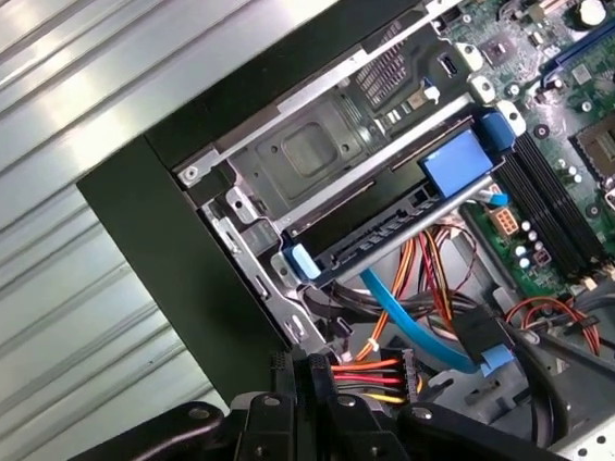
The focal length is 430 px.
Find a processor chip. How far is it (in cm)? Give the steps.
Position in the image: (601, 140)
Opposite edges: (600, 121), (600, 178)
Size in pixels = 178 − 121 = 57 px
Real size ≈ 4.5 cm
Distance from the camera = focal length × real size / size in pixels = 430 × 4.5 / 57 = 33.9 cm
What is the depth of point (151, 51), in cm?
34.9
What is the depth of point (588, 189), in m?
0.33
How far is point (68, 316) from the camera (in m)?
0.35
